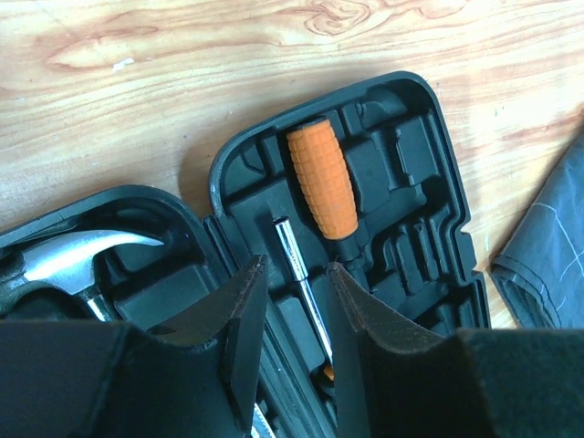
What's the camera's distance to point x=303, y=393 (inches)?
Around 7.8 inches
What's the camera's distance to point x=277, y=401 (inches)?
Around 7.6 inches
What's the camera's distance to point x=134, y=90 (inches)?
Around 6.5 inches
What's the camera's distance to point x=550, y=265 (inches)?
Around 11.7 inches
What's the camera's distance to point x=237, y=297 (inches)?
Around 3.8 inches
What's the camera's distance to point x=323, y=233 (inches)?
Around 7.7 inches
